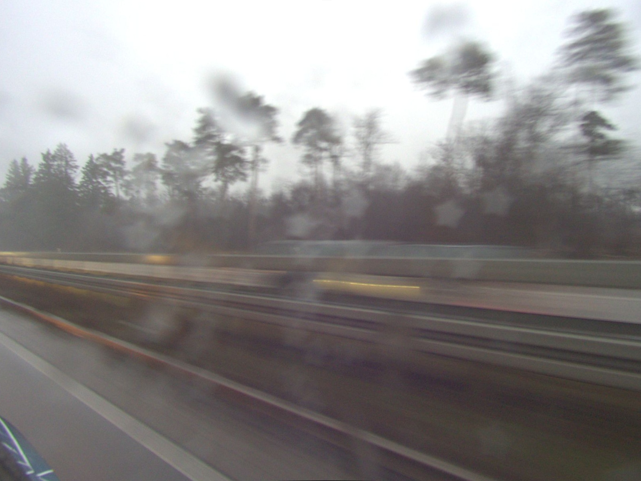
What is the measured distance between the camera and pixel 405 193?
106ft

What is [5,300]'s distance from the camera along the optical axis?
1103 cm

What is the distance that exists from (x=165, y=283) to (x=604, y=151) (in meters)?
34.9

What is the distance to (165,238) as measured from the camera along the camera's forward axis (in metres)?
58.1

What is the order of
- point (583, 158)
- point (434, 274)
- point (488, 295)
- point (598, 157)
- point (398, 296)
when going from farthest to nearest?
point (583, 158), point (598, 157), point (398, 296), point (434, 274), point (488, 295)

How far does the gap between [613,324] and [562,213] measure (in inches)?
991

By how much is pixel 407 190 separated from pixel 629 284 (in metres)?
30.5

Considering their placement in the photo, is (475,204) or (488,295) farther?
(475,204)

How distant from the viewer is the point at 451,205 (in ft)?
103

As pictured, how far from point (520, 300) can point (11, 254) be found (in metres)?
17.6

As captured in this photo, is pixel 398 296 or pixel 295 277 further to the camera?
pixel 398 296

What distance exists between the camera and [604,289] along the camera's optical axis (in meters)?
2.89

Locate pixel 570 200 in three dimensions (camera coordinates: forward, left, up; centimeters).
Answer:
(2475, -1572, 242)

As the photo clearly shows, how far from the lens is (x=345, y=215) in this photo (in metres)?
4.67

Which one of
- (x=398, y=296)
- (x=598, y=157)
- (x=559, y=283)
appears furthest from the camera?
(x=598, y=157)

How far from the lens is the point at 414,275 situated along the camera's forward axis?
3.77m

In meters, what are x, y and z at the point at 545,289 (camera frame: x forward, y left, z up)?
(3.06, -1.74, -0.37)

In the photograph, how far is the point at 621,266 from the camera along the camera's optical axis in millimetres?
2787

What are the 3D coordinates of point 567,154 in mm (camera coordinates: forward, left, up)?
(27002, -16980, 5693)

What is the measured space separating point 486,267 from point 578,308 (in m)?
0.82

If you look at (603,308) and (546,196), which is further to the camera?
(546,196)

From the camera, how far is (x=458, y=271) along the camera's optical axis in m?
3.52

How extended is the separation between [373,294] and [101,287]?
583 centimetres
